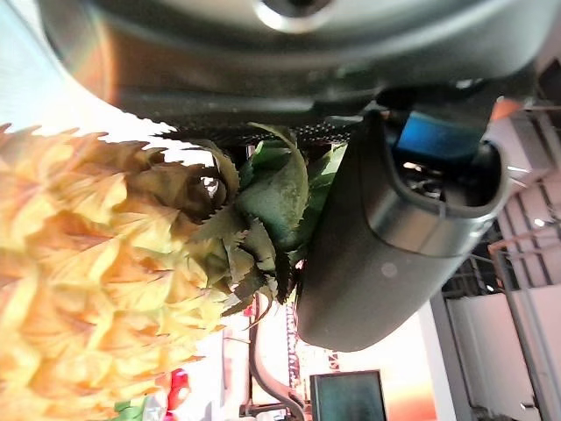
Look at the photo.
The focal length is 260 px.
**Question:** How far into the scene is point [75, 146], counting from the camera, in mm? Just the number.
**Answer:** 76

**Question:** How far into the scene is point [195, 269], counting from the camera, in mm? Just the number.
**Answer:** 78

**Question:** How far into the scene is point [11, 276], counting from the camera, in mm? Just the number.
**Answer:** 64

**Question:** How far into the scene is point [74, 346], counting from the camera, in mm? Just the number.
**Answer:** 72

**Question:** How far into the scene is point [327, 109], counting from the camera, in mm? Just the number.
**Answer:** 61

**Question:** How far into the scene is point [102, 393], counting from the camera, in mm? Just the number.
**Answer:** 76

